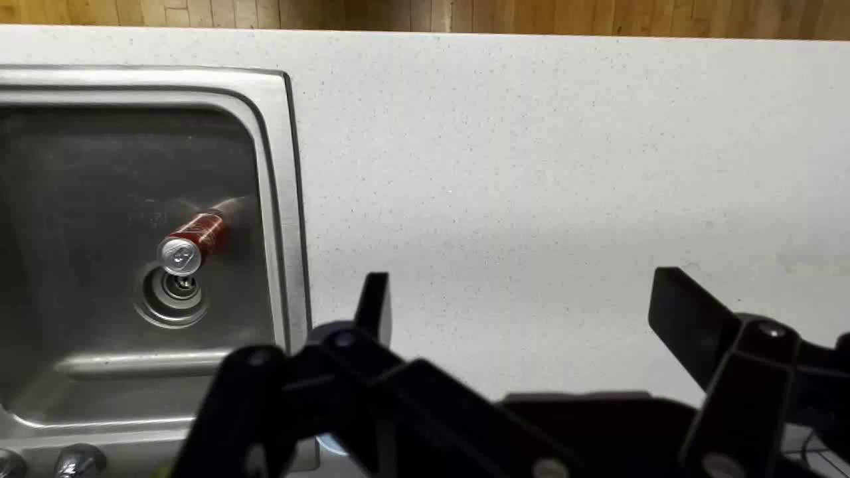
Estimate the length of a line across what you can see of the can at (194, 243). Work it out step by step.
True size ≈ 5.5 cm
Endpoints: (178, 227), (207, 256)
Size in pixels = √((207 − 178)² + (256 − 227)²) = 41 px
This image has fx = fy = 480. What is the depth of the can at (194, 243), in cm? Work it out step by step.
Depth = focal length × true size ÷ size in pixels = 480 × 5.5 ÷ 41 = 64.4 cm
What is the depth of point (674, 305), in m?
0.146
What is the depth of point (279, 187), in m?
0.576
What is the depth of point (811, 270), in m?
0.688
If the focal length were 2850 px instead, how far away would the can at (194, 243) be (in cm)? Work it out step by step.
Depth = focal length × true size ÷ size in pixels = 2850 × 5.5 ÷ 41 = 382.3 cm
